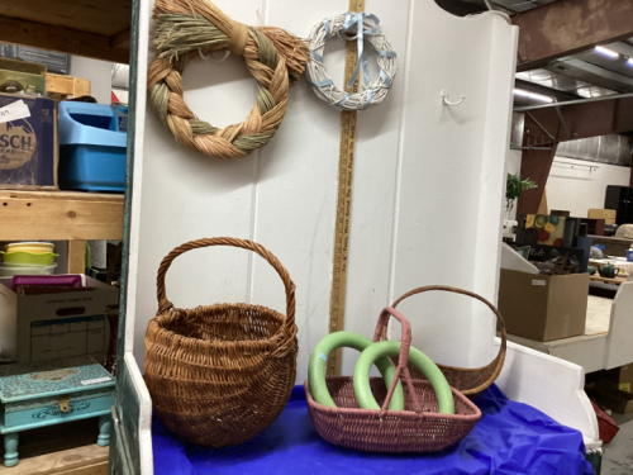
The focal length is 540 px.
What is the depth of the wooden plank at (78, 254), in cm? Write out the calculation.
Endpoints: (77, 239), (77, 273)
Actual span ≈ 16.7 cm
Apparent span = 273 − 239 = 34 px
Distance from the camera = focal length × actual span ÷ apparent span = 540 × 16.7 ÷ 34 = 265.2 cm
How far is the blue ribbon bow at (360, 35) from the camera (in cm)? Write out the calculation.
Endpoints: (363, 12), (349, 87)
Actual span ≈ 23.5 cm
Apparent span = √((363 − 349)² + (87 − 12)²) = 76 px
Distance from the camera = focal length × actual span ÷ apparent span = 540 × 23.5 ÷ 76 = 167.0 cm
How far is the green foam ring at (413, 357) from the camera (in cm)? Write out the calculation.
Endpoints: (353, 385), (449, 385)
Actual span ≈ 26.6 cm
Apparent span = 449 − 353 = 96 px
Distance from the camera = focal length × actual span ÷ apparent span = 540 × 26.6 ÷ 96 = 149.6 cm
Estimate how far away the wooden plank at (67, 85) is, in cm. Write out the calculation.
Endpoints: (45, 83), (90, 89)
Actual span ≈ 26.7 cm
Apparent span = √((90 − 45)² + (89 − 83)²) = 45 px
Distance from the camera = focal length × actual span ÷ apparent span = 540 × 26.7 ÷ 45 = 320.4 cm
